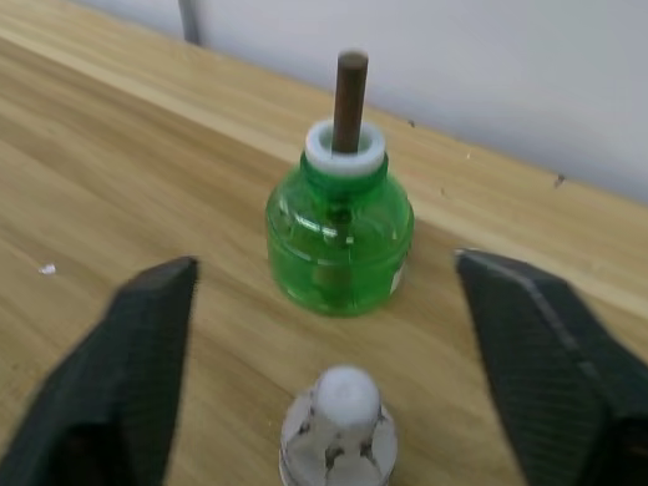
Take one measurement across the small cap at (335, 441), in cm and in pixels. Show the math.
True size ≈ 2.5 cm
Edges: (281, 441), (396, 441)
Size in the image = 396 − 281 = 115 px
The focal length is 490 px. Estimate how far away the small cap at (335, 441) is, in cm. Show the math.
Depth = focal length × true size / size in the image = 490 × 2.5 / 115 = 10.7 cm
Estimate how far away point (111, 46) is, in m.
0.26
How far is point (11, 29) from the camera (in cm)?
27.7
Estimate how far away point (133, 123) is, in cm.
21.0
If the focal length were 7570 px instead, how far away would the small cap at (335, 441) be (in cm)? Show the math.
Depth = focal length × true size / size in the image = 7570 × 2.5 / 115 = 164.6 cm
